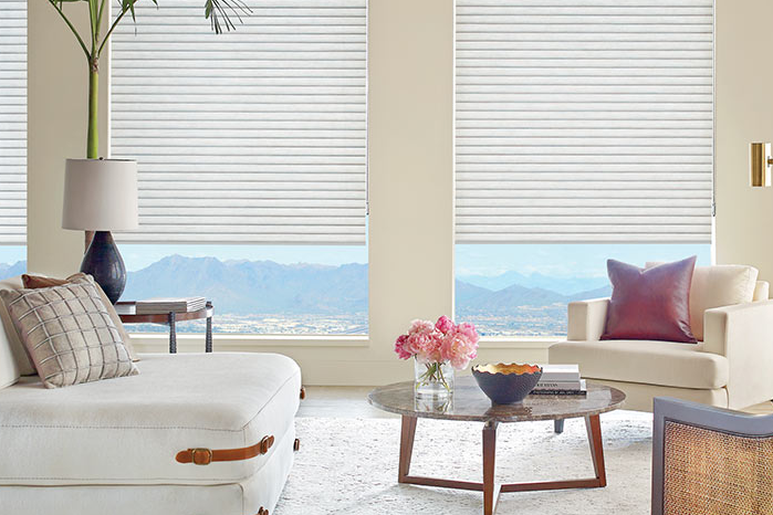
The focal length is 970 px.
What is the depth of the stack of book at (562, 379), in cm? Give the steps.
Endpoints: (532, 390), (586, 390)
Physical size: about 20.1 cm
Size in pixels = 586 - 532 = 54 px
Depth = focal length * physical size / size in pixels = 970 * 20.1 / 54 = 361.1 cm
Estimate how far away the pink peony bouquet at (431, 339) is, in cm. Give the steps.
Endpoints: (397, 338), (478, 347)
Physical size: about 28.4 cm
Size in pixels = sqrt((478 - 397)^2 + (347 - 338)^2) = 81 px
Depth = focal length * physical size / size in pixels = 970 * 28.4 / 81 = 340.1 cm
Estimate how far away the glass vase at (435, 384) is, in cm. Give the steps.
Endpoints: (435, 362), (435, 410)
Physical size: about 16.9 cm
Size in pixels = 410 - 362 = 48 px
Depth = focal length * physical size / size in pixels = 970 * 16.9 / 48 = 341.5 cm
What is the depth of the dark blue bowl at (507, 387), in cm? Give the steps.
Endpoints: (472, 373), (542, 373)
Physical size: about 24.4 cm
Size in pixels = 542 - 472 = 70 px
Depth = focal length * physical size / size in pixels = 970 * 24.4 / 70 = 338.1 cm
